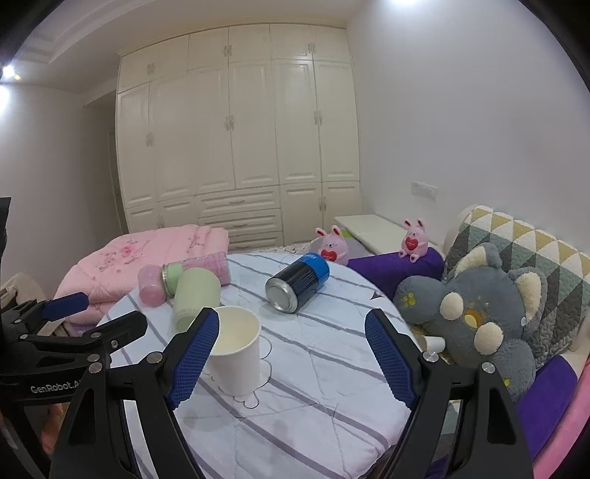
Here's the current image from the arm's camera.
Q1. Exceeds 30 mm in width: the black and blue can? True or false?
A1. true

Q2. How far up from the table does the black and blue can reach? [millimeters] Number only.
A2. 58

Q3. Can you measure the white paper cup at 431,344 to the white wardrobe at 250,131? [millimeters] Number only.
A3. 1965

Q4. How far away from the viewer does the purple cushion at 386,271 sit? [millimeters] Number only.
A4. 773

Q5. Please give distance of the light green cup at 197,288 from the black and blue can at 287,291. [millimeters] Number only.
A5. 136

